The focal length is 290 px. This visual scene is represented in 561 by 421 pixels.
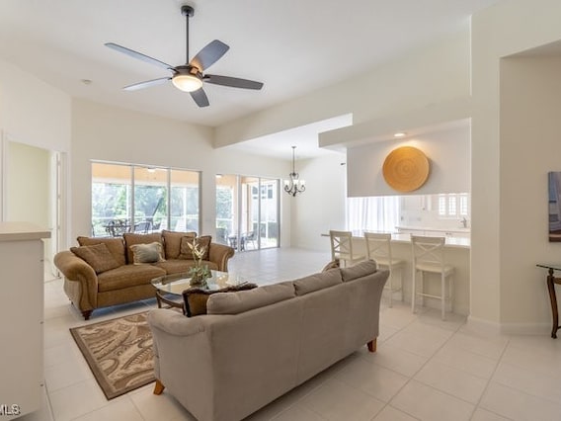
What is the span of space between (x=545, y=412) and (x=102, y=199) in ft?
23.0

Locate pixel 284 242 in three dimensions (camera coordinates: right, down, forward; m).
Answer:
(0.13, 1.10, 10.01)

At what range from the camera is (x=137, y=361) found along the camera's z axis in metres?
2.55

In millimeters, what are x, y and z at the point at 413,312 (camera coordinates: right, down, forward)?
(1738, 1345, 3926)

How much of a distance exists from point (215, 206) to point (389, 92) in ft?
16.4

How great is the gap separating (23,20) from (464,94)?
5450mm

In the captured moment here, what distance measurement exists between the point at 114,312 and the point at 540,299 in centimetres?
502

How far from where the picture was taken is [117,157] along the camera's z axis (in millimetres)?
5981

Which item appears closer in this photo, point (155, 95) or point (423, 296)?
point (423, 296)

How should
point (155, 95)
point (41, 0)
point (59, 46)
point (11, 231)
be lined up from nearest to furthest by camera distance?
point (11, 231)
point (41, 0)
point (59, 46)
point (155, 95)

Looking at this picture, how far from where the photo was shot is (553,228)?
3.27 meters

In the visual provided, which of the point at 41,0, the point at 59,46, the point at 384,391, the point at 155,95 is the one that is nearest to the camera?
the point at 384,391

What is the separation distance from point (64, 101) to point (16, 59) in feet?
3.78

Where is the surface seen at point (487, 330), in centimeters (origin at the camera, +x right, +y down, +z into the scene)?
(228, 133, 334)

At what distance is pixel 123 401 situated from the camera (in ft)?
6.66

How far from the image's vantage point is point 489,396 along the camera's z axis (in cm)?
220

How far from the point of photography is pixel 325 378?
2.39m

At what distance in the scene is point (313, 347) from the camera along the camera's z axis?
2202 millimetres

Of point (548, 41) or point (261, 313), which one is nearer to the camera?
point (261, 313)

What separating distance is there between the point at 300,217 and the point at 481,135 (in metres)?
6.85

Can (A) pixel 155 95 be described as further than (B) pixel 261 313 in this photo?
Yes

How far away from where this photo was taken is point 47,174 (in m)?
6.50

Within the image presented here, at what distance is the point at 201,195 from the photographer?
296 inches
